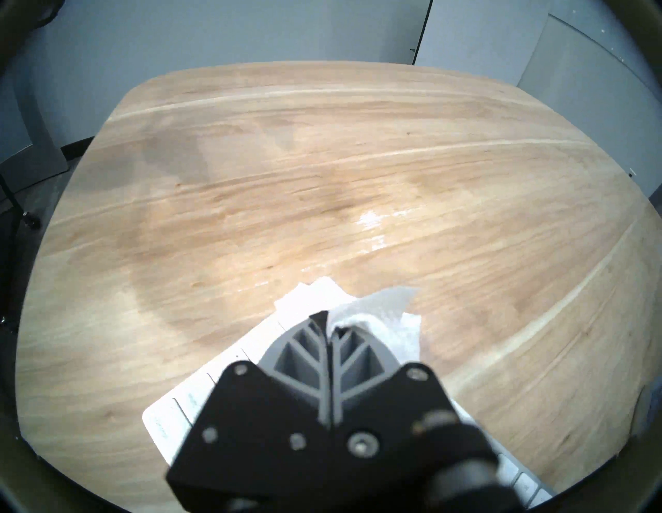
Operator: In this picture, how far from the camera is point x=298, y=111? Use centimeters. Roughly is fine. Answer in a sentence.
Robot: The distance between the lens and point x=298, y=111 is 28 centimeters.
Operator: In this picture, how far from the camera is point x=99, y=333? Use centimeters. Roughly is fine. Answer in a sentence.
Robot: In this image, the depth of point x=99, y=333 is roughly 11 centimeters.
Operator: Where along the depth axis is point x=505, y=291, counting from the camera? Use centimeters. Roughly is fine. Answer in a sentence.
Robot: The distance from the camera to point x=505, y=291 is 16 centimeters.
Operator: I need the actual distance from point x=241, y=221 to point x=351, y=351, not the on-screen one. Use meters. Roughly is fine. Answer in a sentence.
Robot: In the real scene, point x=241, y=221 and point x=351, y=351 are separated by 0.12 meters, point to point.
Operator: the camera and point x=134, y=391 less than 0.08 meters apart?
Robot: no
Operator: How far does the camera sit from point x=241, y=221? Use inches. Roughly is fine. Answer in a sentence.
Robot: Seen from the camera, point x=241, y=221 lies at a depth of 7 inches.
